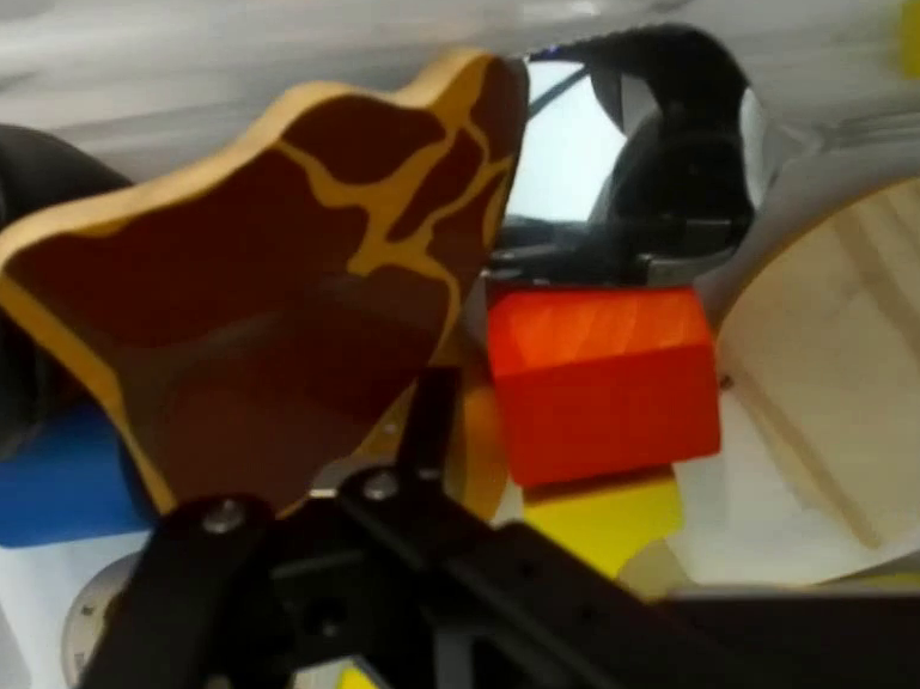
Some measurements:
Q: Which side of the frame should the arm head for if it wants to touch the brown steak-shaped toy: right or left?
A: left
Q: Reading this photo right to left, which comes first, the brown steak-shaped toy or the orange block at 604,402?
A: the orange block
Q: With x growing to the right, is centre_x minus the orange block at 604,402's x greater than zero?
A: no
